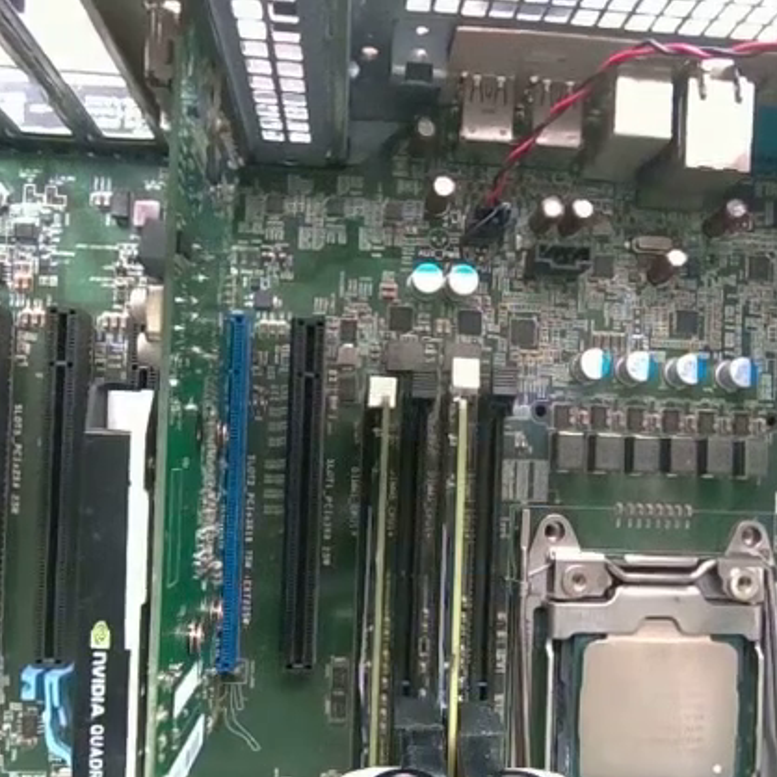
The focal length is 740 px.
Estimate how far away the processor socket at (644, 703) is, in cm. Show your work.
Actual size ~ 4.4 cm
Endpoints: (579, 703), (737, 703)
Size in the image = 737 - 579 = 158 px
Depth = focal length * actual size / size in the image = 740 * 4.4 / 158 = 20.6 cm
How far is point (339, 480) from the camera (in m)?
0.20
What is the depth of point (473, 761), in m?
0.13
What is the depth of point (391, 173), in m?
0.20
